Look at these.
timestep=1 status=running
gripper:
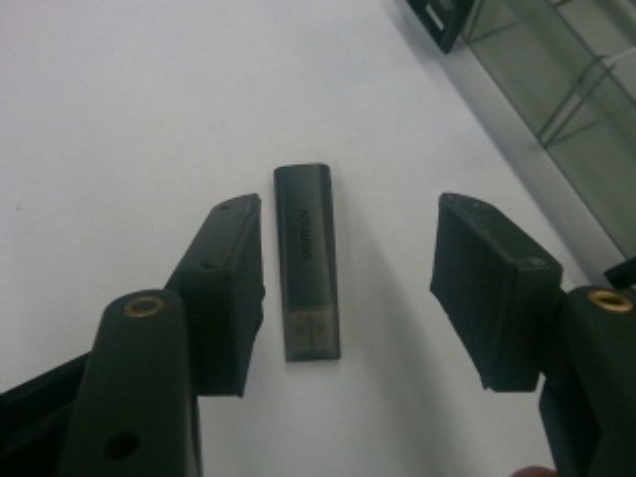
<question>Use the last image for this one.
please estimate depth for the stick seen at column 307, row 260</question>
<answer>Approx. 134 mm</answer>
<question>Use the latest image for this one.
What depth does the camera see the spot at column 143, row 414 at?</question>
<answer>Approx. 50 mm</answer>
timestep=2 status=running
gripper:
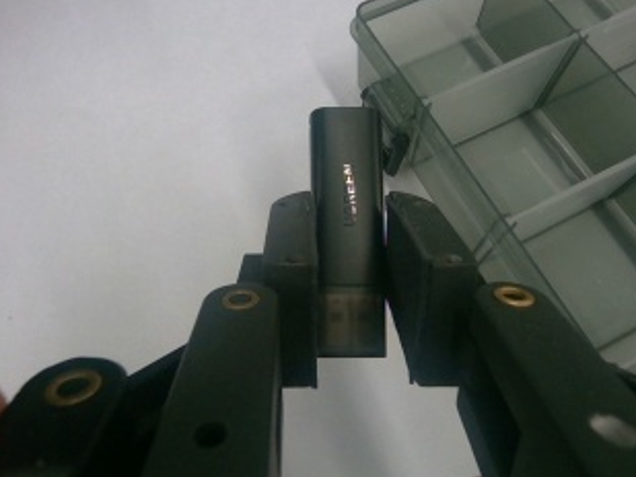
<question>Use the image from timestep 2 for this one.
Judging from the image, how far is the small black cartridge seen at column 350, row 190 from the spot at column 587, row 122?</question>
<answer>Approx. 125 mm</answer>
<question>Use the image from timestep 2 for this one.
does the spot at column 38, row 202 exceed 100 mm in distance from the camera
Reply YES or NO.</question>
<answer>YES</answer>
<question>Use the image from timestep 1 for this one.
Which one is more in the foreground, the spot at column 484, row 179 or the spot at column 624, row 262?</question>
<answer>The spot at column 624, row 262</answer>
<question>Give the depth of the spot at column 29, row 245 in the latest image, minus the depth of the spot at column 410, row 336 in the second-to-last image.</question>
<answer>49 mm</answer>
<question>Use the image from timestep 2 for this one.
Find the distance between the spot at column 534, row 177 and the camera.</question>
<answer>Approx. 182 mm</answer>
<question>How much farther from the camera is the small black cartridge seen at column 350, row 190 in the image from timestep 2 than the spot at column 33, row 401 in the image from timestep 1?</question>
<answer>36 mm</answer>
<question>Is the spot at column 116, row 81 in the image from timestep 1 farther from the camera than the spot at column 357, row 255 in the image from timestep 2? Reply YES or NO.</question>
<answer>YES</answer>
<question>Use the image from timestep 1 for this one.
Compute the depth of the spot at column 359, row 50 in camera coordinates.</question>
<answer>Approx. 167 mm</answer>
